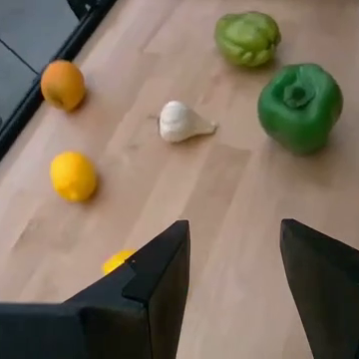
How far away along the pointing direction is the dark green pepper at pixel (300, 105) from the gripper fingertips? 0.207 m
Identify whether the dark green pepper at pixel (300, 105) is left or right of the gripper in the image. right
